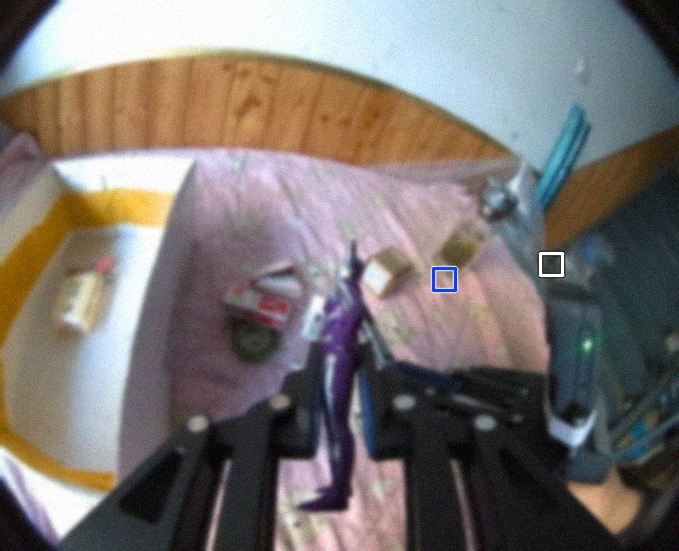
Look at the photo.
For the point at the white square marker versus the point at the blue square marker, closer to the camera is the point at the blue square marker.
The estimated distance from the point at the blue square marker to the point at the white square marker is 1.386 meters.
